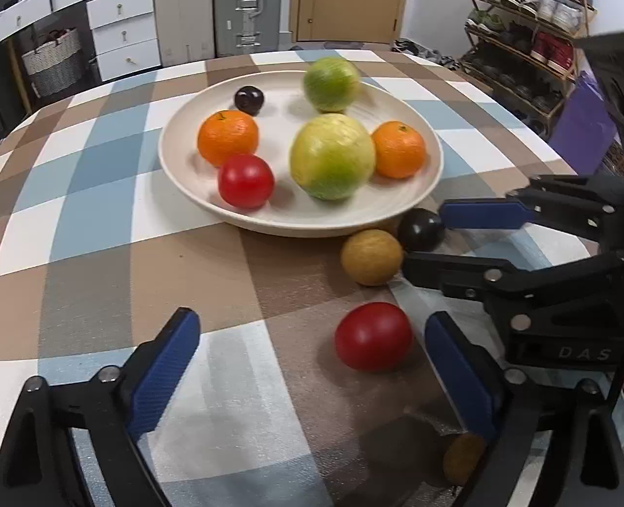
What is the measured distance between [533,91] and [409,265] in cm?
162.3

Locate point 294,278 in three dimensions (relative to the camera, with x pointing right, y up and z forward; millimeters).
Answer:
(-9, -12, 152)

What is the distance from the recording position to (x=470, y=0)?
137.7 centimetres

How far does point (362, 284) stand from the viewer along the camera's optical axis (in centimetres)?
15.3

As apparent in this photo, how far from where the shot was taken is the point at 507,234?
18.4 centimetres

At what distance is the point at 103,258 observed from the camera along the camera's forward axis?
0.15m

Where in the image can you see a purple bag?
(584, 126)

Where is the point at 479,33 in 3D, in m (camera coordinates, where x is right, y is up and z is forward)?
(0.969, 1.228, 1.166)

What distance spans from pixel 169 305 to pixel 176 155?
10.3cm

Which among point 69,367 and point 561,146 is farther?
point 561,146

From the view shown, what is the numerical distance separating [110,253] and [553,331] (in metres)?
0.21

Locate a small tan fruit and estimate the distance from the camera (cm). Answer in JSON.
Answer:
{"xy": [462, 458], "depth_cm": 8.5}

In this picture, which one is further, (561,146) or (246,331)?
(561,146)

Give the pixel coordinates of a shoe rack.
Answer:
(530,20)

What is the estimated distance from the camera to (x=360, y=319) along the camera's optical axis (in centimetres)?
11.3

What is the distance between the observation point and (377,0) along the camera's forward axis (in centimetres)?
187.4

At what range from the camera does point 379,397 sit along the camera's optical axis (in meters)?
0.12

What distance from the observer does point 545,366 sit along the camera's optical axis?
7.7cm

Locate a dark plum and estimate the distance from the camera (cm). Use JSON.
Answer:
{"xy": [420, 230], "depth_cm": 15.0}

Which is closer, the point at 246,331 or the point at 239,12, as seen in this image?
the point at 246,331

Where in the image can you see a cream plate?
(181, 175)

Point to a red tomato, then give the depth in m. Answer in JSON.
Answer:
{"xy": [373, 336], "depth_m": 0.107}

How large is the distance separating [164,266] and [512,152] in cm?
33.2
